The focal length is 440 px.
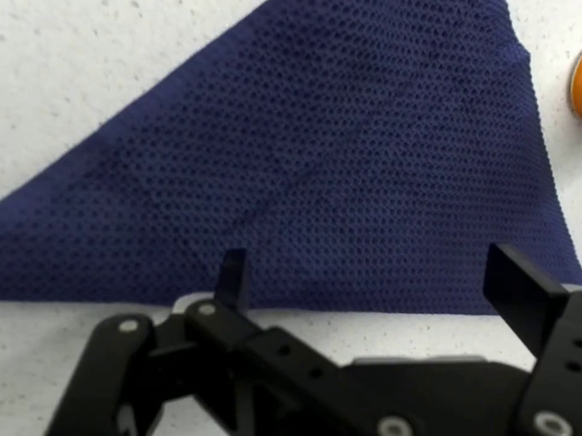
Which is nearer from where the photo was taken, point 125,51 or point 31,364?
point 125,51

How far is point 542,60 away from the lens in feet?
0.932

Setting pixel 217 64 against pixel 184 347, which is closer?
pixel 184 347

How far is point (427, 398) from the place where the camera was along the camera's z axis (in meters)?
0.082

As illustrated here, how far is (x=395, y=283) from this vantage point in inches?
11.40

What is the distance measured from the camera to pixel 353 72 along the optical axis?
9.29 inches

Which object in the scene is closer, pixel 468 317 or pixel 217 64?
pixel 217 64

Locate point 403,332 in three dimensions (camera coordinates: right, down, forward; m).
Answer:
(0.078, 0.080, 0.311)

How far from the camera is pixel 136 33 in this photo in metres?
0.197

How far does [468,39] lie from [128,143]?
19.8cm

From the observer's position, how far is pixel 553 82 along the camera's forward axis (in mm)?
294

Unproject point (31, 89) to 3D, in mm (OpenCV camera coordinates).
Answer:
(-112, -55, 188)

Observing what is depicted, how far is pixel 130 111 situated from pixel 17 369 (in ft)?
0.464

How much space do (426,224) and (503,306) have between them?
137 mm

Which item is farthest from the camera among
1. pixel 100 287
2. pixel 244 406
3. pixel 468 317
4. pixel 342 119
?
pixel 468 317

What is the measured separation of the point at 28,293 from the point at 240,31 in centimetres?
16.0

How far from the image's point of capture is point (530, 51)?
0.279 meters

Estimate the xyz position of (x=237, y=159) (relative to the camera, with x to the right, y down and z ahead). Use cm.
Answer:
(-2.8, -3.1, 23.0)

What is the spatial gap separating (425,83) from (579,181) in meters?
0.162

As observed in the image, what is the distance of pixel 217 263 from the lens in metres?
0.238

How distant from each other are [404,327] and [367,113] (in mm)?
153

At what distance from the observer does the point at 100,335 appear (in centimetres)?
10.3

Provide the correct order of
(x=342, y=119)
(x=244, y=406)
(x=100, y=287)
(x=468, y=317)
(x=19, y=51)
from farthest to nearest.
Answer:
1. (x=468, y=317)
2. (x=342, y=119)
3. (x=100, y=287)
4. (x=19, y=51)
5. (x=244, y=406)
